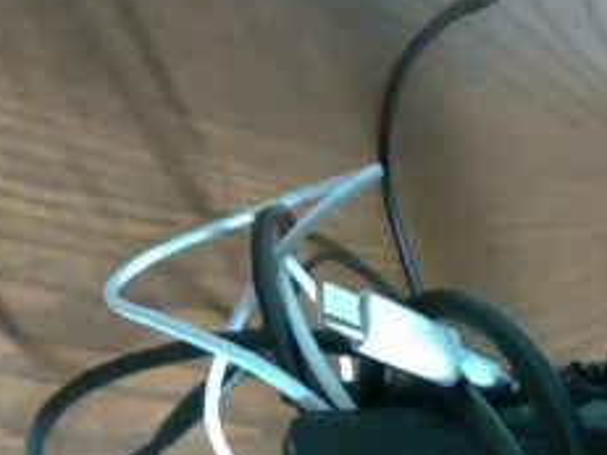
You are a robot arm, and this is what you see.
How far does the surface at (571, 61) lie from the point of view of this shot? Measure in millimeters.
About 559 mm

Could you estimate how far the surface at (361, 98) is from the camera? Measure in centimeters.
About 41.7 cm

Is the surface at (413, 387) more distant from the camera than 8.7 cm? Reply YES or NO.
YES

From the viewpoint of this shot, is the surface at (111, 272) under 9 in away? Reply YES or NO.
NO

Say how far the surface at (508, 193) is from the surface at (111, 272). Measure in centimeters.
About 27.0 cm

